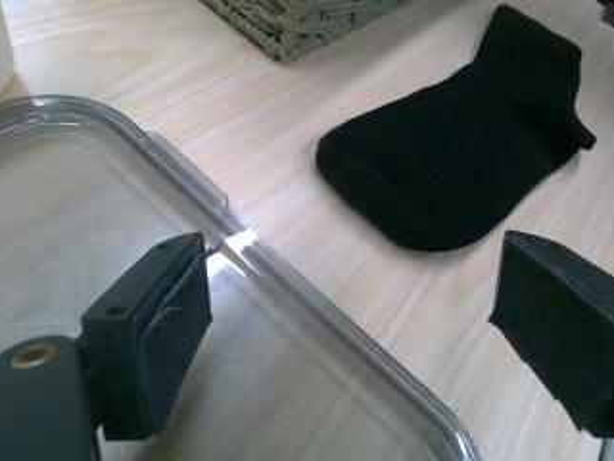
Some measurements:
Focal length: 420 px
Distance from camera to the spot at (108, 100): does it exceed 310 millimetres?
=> Nope
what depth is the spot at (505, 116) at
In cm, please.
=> Roughly 23.5 centimetres
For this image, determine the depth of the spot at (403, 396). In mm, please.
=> Roughly 136 millimetres
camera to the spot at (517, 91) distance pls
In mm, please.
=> Roughly 253 millimetres
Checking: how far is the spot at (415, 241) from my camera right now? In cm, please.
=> Roughly 16.8 centimetres
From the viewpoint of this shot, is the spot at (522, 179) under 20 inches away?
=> Yep
